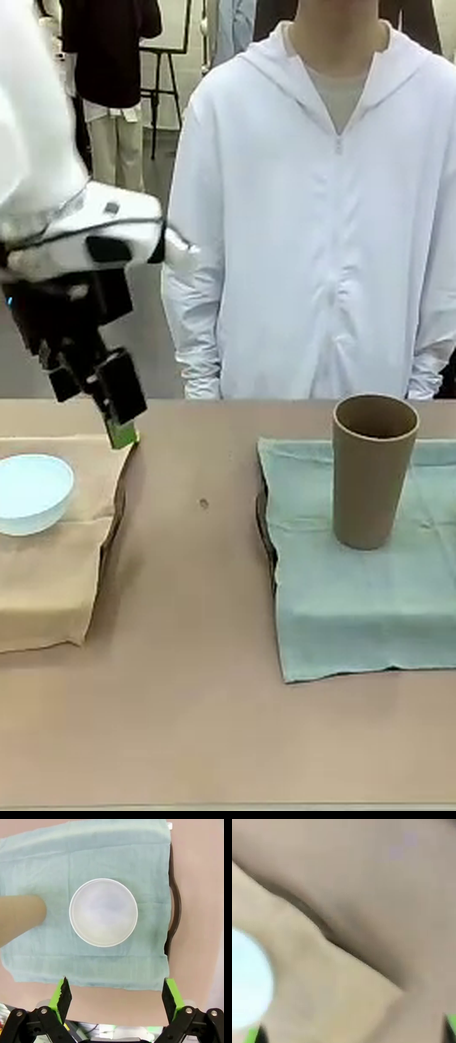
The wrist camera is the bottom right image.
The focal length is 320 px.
Operator: Tell me the distance from the viewpoint to the surface at (276, 839).
A. 20.2cm
B. 33.7cm
C. 56.2cm
Robot: B. 33.7cm
Operator: For this image, is the surface at (279, 861) less than 20cm away from the camera?
A. Yes
B. No
Robot: B. No
Operator: Let me check the distance from the surface at (276, 839) to the surface at (302, 870).
A. 2.9cm
B. 4.6cm
Robot: B. 4.6cm
Operator: What's the camera depth reading for the surface at (318, 839)?
A. 33.5cm
B. 56.5cm
Robot: A. 33.5cm
